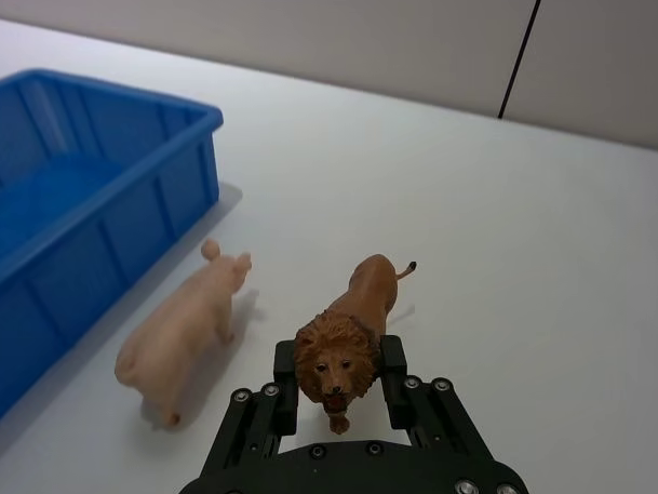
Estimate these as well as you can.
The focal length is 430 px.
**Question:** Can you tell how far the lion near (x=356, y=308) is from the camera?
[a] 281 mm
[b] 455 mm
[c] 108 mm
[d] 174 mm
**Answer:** [d] 174 mm

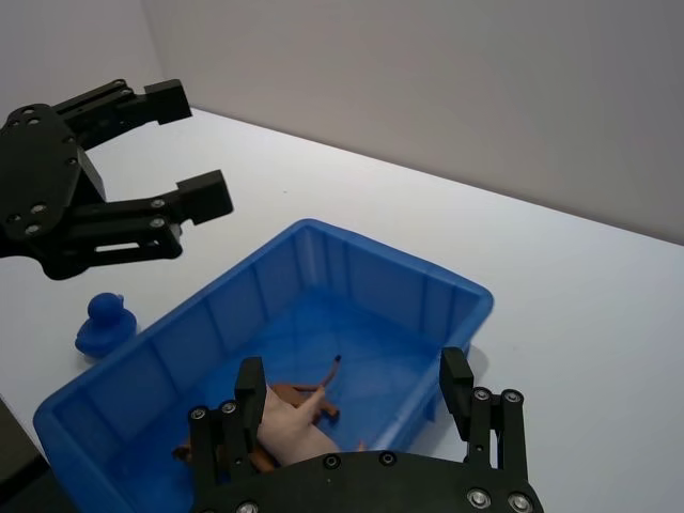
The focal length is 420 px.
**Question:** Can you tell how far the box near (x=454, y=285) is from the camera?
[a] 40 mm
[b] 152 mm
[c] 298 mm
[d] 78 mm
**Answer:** [c] 298 mm

